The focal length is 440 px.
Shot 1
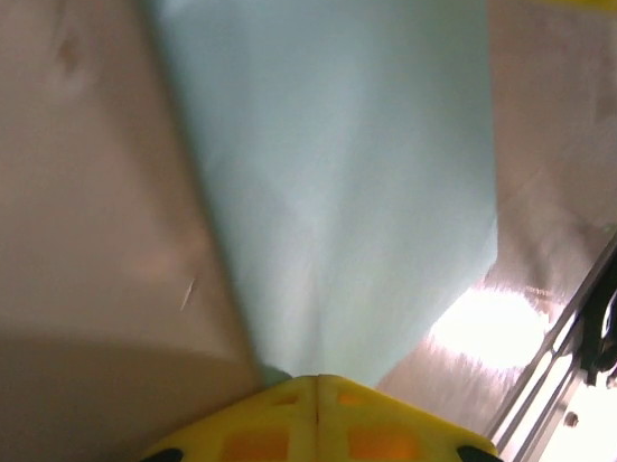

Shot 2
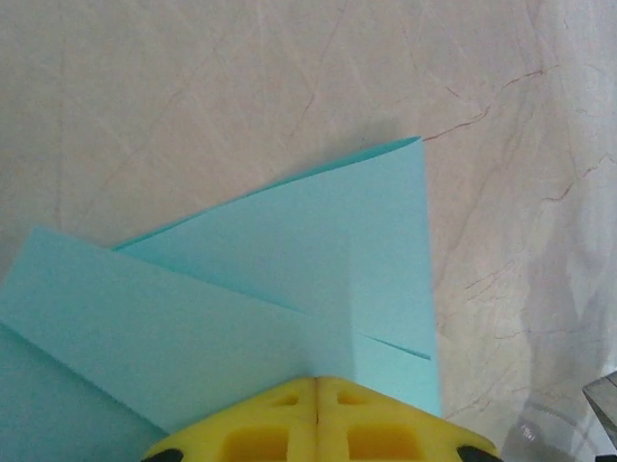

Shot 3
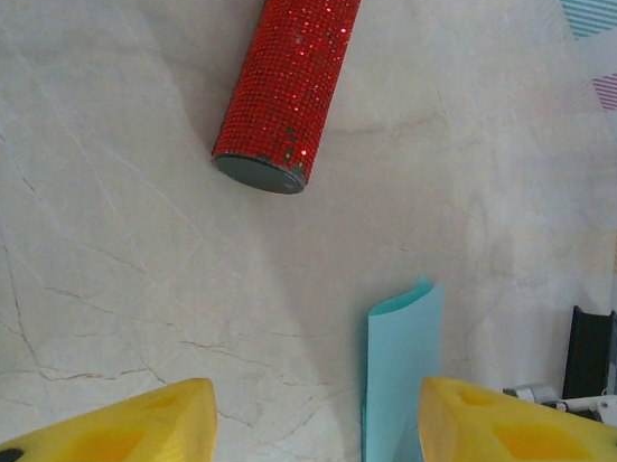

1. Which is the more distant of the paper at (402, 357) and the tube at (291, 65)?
The paper.
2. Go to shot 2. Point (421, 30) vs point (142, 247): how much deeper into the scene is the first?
3.4cm.
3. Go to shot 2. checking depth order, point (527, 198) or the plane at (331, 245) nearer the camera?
The plane at (331, 245).
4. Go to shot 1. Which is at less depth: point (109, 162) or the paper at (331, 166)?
Point (109, 162).
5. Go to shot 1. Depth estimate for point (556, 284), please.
20.9cm.
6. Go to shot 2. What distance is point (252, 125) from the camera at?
7.5cm.
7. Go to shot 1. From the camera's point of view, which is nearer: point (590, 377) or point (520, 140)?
Point (520, 140).
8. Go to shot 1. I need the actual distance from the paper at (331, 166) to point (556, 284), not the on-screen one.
17.3cm.
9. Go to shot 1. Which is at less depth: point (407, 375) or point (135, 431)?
Point (135, 431).
